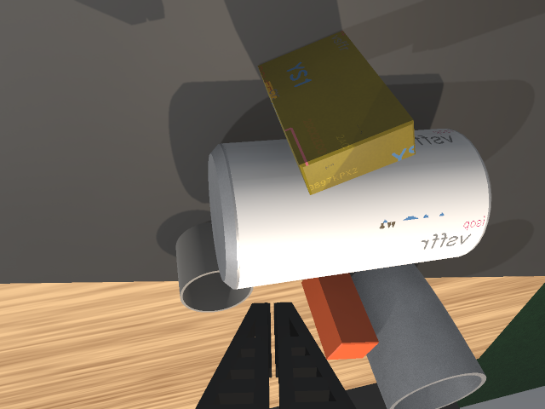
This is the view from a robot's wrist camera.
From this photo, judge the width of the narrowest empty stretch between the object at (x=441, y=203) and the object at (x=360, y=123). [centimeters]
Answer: 0.9 cm
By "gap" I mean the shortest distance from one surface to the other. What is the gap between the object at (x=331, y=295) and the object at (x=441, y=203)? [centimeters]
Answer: 6.2 cm
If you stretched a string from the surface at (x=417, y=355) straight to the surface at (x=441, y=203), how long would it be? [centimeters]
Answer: 12.4 cm
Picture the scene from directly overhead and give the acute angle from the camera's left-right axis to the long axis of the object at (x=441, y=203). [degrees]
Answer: 5 degrees
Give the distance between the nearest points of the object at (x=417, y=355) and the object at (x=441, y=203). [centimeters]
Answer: 6.4 cm
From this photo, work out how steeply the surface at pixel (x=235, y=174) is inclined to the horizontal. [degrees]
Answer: 76 degrees
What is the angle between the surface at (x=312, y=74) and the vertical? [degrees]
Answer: 0 degrees
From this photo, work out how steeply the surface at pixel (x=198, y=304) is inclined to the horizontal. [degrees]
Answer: 90 degrees
